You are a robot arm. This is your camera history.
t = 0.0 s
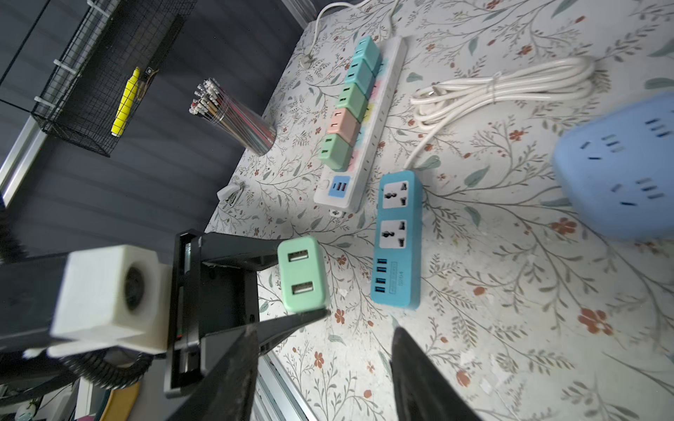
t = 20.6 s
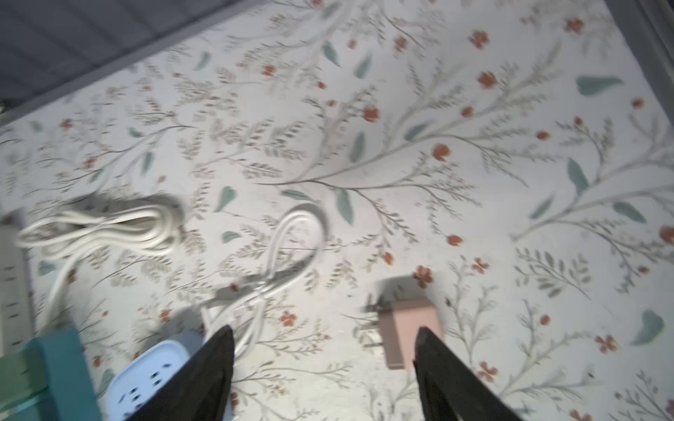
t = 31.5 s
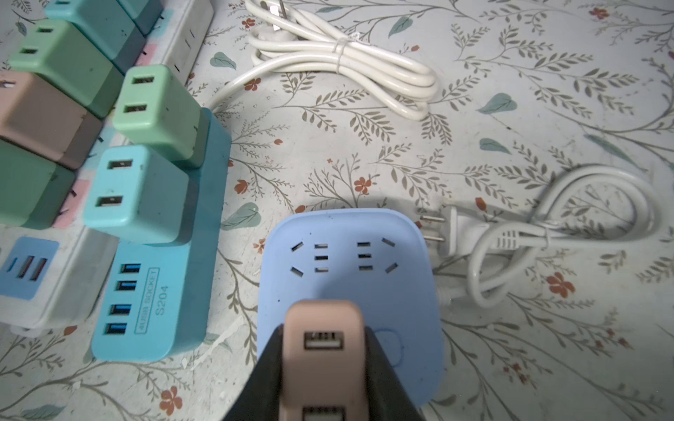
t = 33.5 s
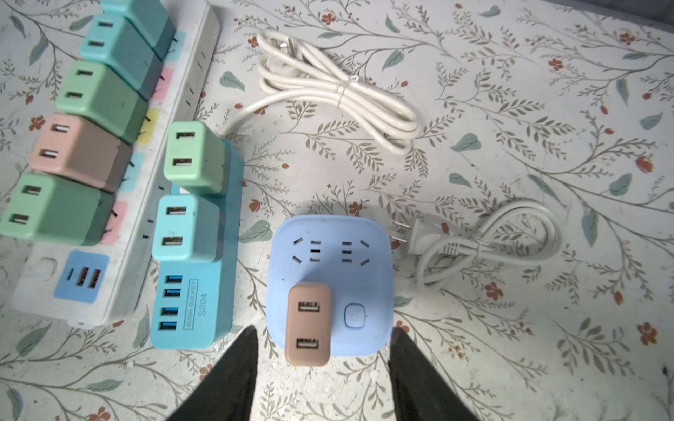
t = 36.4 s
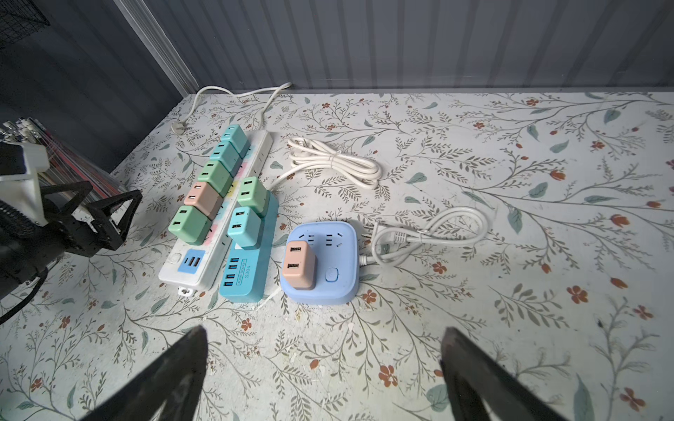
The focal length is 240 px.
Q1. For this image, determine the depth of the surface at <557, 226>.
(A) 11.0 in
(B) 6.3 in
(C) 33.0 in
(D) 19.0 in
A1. (A)

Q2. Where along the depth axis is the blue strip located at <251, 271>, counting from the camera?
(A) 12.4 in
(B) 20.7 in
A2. (A)

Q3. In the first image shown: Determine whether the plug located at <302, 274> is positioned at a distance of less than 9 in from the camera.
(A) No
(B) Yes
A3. (B)

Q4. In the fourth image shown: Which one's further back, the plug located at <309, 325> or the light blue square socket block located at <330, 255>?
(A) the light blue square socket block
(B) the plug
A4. (A)

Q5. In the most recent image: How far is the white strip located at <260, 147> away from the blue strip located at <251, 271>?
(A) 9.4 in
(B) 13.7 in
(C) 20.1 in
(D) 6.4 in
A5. (A)

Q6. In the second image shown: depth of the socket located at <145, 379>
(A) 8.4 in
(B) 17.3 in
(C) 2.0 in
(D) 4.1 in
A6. (A)

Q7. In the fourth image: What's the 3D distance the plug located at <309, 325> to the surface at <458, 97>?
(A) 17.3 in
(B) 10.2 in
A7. (B)

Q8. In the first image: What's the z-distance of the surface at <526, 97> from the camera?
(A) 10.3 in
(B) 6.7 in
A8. (A)

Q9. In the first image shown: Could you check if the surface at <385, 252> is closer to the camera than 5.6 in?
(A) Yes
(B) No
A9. (B)

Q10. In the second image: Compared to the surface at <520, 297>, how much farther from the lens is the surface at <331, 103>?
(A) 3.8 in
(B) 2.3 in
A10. (B)

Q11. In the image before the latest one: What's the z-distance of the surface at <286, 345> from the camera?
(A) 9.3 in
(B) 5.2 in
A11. (B)

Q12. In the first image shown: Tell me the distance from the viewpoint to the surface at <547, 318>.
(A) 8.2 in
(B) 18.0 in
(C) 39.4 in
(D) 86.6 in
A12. (A)

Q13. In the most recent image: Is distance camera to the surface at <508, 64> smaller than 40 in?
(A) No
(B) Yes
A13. (B)

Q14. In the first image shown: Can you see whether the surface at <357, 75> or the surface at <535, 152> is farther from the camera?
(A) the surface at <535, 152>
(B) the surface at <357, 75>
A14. (B)

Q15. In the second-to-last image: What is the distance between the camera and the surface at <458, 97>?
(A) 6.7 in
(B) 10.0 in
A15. (B)

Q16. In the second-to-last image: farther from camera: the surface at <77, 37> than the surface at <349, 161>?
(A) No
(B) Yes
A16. (B)

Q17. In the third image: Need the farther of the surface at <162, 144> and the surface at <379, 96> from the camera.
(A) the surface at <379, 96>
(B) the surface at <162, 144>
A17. (A)

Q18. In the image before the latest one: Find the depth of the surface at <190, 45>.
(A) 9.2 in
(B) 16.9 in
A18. (A)

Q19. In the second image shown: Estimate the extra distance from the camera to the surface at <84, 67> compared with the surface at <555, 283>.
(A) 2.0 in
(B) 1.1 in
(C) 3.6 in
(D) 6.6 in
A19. (D)

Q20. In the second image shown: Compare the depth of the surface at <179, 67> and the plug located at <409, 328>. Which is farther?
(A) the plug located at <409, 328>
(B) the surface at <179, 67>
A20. (B)

